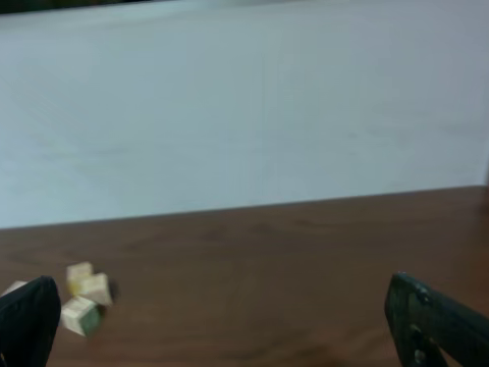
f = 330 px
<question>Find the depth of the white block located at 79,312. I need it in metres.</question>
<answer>0.392</answer>
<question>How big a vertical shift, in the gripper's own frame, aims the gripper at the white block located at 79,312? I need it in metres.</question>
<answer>0.233 down</answer>
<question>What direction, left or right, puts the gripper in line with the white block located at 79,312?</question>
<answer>left</answer>
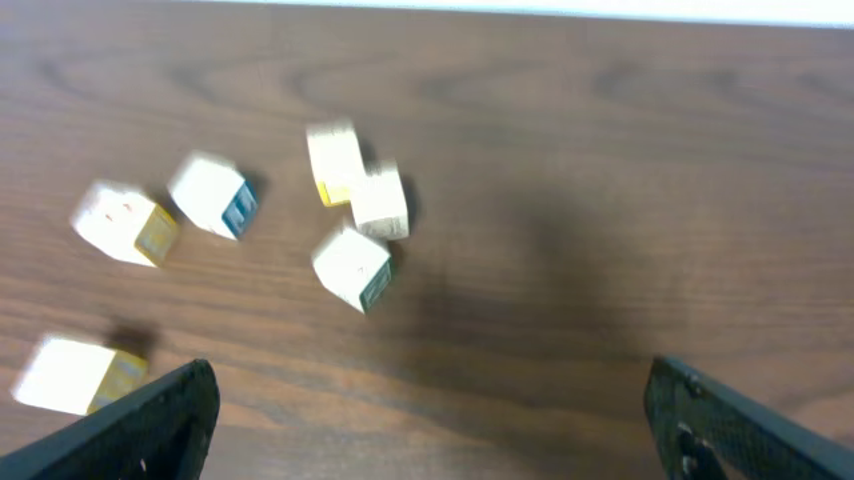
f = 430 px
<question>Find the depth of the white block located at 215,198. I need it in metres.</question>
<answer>0.249</answer>
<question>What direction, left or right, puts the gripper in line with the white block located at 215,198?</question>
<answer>left</answer>
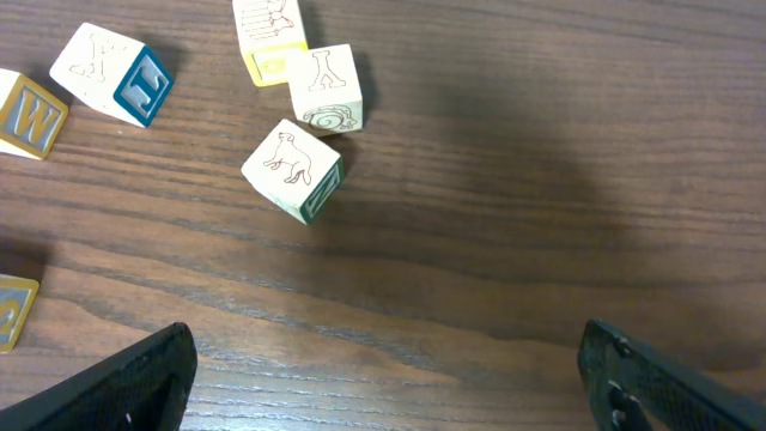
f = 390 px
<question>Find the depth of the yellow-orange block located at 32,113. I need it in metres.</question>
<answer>0.174</answer>
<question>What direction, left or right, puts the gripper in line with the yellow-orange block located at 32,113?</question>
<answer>left</answer>
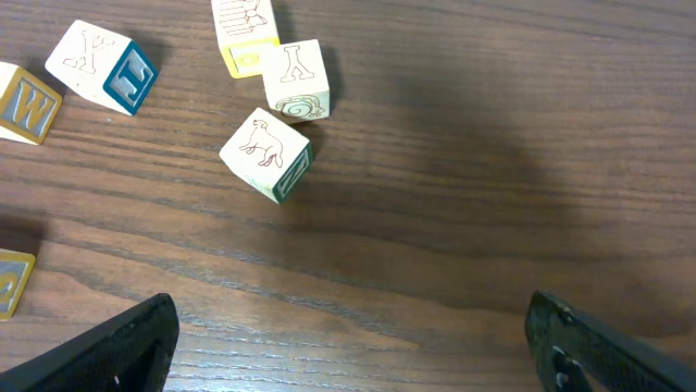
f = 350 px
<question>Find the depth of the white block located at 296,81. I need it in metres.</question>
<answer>0.168</answer>
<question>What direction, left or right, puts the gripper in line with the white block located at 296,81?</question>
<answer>left</answer>
